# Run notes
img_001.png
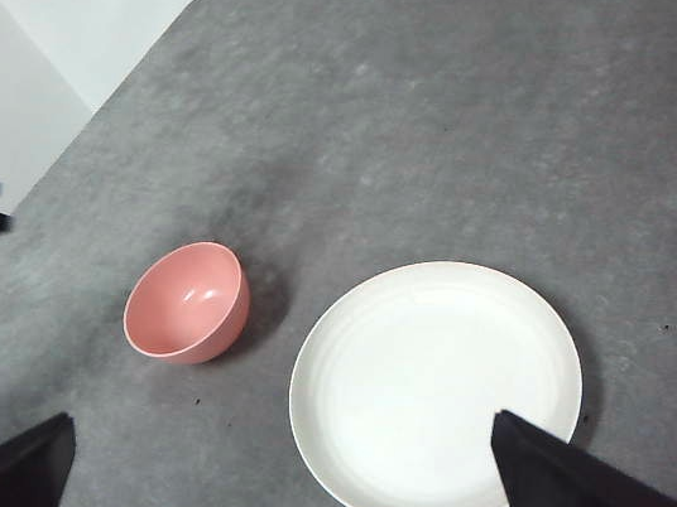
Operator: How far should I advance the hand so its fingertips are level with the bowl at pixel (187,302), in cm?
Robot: 40.4
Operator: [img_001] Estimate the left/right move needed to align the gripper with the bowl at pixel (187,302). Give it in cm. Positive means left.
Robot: +9.2
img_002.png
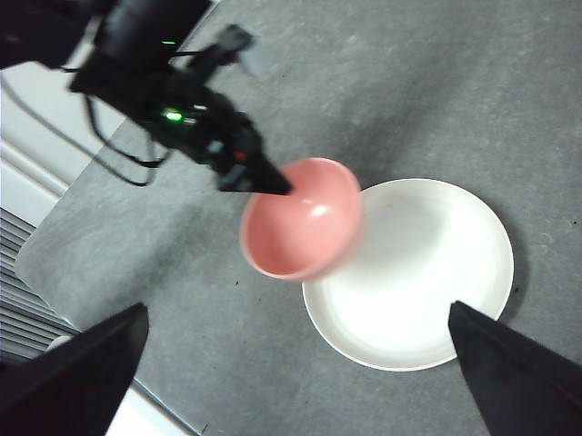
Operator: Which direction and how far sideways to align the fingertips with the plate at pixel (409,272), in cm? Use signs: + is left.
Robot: -11.0
